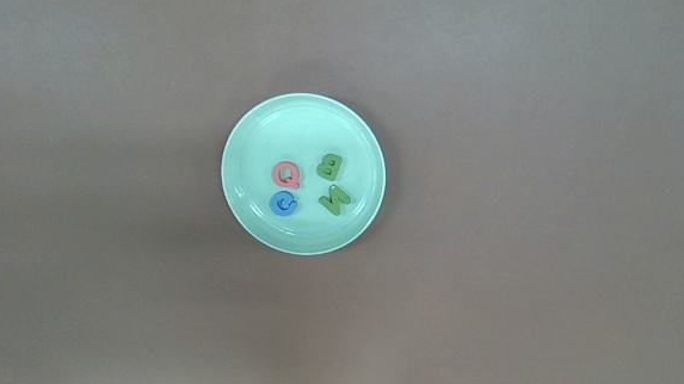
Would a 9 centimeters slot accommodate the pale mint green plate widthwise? Nope.
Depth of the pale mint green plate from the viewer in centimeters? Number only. 56.4
